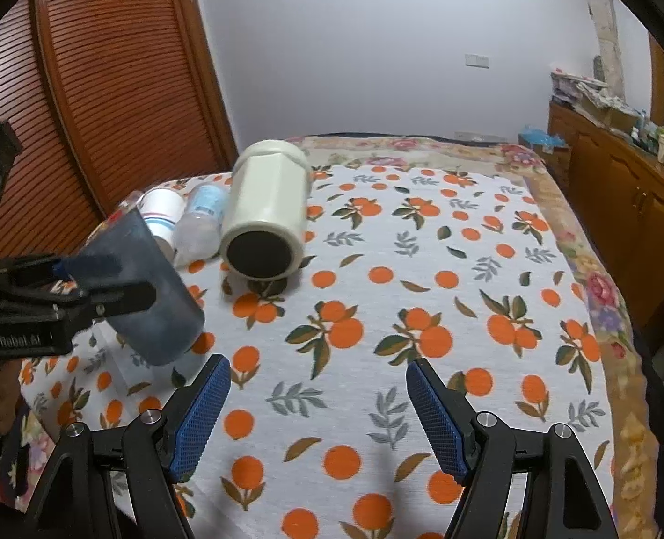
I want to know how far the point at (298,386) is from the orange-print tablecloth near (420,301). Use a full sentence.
The distance separating the point at (298,386) and the orange-print tablecloth near (420,301) is roughly 11.2 centimetres.
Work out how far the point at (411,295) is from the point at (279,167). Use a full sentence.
As the crow flies, the point at (411,295) to the point at (279,167) is 16.3 centimetres.
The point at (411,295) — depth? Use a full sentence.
Relative to the camera, the point at (411,295) sits at a depth of 22.4 centimetres.
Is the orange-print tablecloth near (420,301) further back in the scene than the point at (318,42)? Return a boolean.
False
